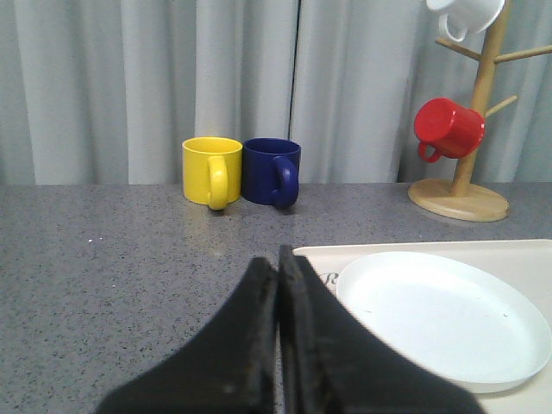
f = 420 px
Query: Estimate depth: the surface at (238,273).
Result: 18.0 in
Query: Estimate depth: the surface at (80,68).
Result: 24.5 in
Query: Estimate depth: the surface at (28,116).
Result: 24.2 in
Query: Estimate depth: the surface at (509,212).
Result: 25.5 in
